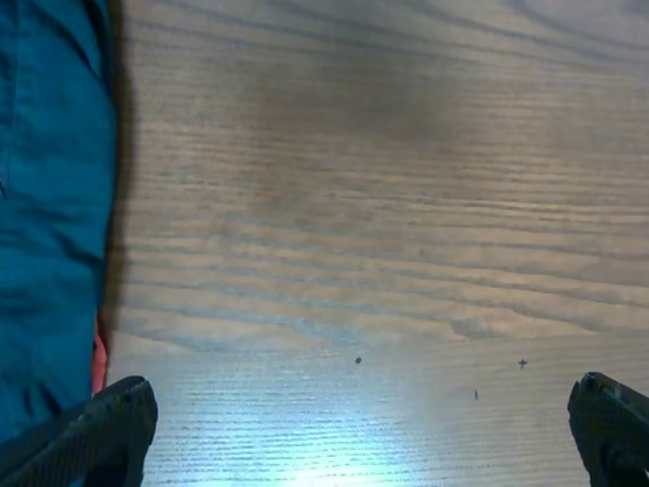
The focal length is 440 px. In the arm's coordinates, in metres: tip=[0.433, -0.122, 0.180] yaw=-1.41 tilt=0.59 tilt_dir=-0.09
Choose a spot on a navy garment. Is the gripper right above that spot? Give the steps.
Navy garment: at (21, 123)
Going straight down, the gripper lands at: (313, 328)
Gap right in the picture ~ -0.154 m
Gap up in the picture ~ 0.107 m
Picture right, in the arm's axes = (cos(yaw), sin(yaw)) = (cos(-1.41), sin(-1.41)) = (0.160, -0.987)
Picture up, in the arm's axes = (-sin(yaw), cos(yaw)) = (0.987, 0.160)
Move = gap right * picture right + gap up * picture up = -0.154 * (0.160, -0.987) + 0.107 * (0.987, 0.160) = (0.081, 0.169) m
Target = tip + move = (0.433, -0.122) + (0.081, 0.169) = (0.514, 0.047) m
Length of the move = sqrt(0.081**2 + 0.169**2) = 0.187 m
Lined up (within 0.02 m)? 0.187 >= 0.02, so no
